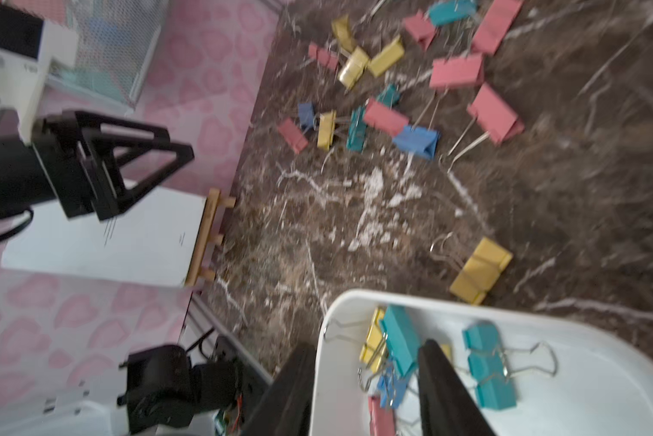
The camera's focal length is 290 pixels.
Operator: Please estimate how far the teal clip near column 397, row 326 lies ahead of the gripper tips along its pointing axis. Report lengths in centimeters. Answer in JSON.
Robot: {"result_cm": 11.6}
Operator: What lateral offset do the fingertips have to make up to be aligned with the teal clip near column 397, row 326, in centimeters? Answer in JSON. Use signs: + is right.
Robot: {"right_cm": 3.0}
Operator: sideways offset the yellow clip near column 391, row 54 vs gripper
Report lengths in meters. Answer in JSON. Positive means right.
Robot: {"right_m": 0.038}
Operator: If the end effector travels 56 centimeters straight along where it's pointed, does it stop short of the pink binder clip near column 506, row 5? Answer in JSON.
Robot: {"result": false}
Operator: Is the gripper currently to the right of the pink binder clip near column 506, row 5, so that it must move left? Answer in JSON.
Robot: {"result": false}
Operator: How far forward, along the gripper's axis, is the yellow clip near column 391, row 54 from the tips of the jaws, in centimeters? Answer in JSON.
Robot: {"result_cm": 36.6}
